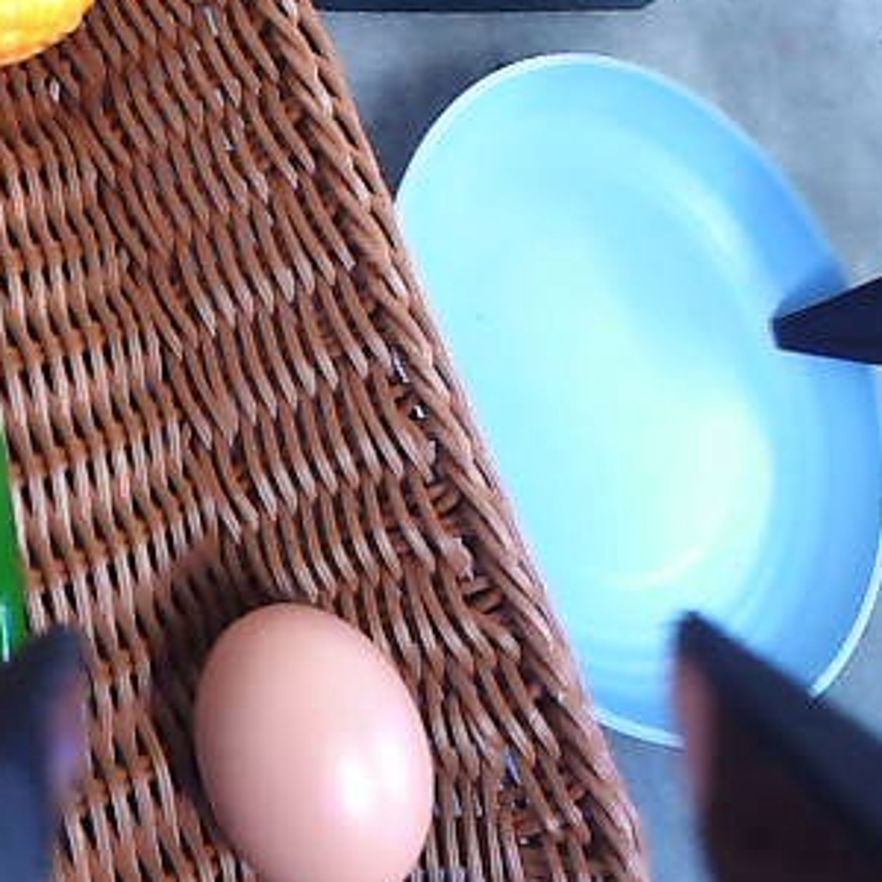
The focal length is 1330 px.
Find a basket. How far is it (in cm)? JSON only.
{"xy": [236, 418], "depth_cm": 29.7}
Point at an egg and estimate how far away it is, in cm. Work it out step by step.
Location: (310, 730)
Endpoints: (206, 792), (421, 721)
Apparent size = √((421 - 206)² + (792 - 721)²) = 226 px
True size ≈ 4.4 cm
Depth = focal length × true size / apparent size = 1330 × 4.4 / 226 = 25.9 cm
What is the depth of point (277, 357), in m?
0.29
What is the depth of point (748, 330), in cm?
47.7
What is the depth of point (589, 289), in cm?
42.7
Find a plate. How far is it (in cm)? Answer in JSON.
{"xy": [610, 245], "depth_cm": 44.2}
